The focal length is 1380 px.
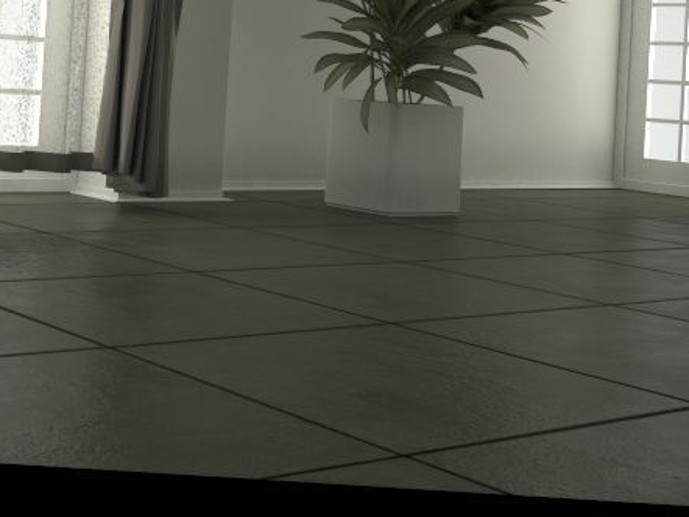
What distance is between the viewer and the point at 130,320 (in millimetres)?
2316

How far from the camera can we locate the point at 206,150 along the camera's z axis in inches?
175

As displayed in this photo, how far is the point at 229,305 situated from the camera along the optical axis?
2.53 metres

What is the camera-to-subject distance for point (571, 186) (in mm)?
6176

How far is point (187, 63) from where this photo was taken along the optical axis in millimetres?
4339

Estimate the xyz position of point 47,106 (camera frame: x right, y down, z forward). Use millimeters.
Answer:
(-863, -434, 3950)

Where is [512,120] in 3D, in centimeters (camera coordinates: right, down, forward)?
(70, -58, 587)

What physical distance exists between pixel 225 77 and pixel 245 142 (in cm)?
51

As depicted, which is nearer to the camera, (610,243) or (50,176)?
(610,243)

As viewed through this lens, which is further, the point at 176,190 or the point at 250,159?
the point at 250,159

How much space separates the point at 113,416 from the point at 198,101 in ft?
9.15

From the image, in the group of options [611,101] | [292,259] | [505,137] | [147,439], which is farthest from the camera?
[611,101]

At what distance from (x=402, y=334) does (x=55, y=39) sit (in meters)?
1.95

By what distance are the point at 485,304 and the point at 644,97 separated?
371 cm

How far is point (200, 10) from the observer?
4343 mm

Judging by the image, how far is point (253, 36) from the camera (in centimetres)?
488

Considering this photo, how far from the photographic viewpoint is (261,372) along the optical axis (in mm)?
2002

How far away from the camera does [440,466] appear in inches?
63.3

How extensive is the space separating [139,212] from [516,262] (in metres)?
1.13

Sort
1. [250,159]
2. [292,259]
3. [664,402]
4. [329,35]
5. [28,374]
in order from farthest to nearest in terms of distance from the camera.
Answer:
[250,159] > [329,35] > [292,259] > [664,402] > [28,374]

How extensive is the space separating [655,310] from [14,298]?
4.18 feet

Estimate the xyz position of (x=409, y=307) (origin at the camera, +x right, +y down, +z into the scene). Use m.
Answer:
(0.12, 0.09, 2.67)

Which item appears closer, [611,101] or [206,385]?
[206,385]
